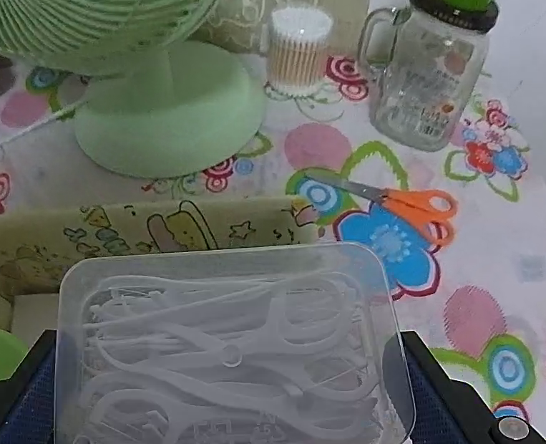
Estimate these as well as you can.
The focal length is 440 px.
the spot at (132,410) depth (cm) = 10
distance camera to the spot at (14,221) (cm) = 20
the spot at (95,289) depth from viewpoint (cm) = 11
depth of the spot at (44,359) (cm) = 9
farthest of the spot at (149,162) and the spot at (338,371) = spot at (149,162)
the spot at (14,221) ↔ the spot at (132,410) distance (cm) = 15
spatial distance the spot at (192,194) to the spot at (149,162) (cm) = 5
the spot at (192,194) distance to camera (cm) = 33
